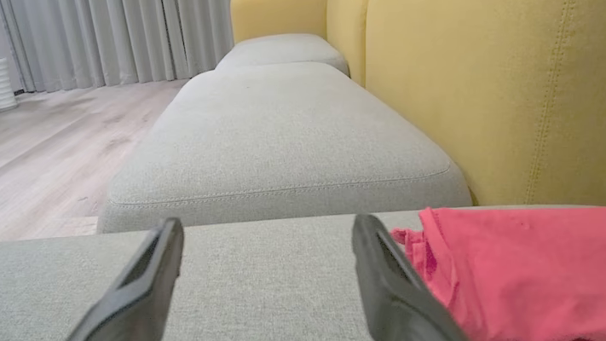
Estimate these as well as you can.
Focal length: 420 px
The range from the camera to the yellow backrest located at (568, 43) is 19.5 inches.
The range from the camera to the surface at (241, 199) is 22.9 inches.
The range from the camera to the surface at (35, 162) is 70.3 inches.
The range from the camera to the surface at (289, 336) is 10.0 inches.
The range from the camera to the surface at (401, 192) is 23.8 inches.
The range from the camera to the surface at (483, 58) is 24.8 inches.
